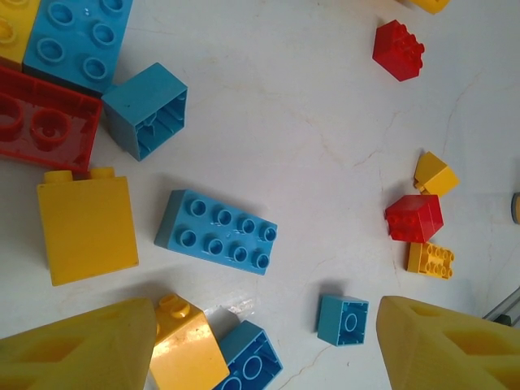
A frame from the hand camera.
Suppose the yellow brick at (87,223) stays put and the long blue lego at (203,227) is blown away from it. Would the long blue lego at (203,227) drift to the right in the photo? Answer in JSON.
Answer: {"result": "yes"}
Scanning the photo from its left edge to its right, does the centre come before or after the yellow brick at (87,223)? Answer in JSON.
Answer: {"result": "after"}
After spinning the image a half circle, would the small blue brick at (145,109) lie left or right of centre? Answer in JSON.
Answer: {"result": "right"}
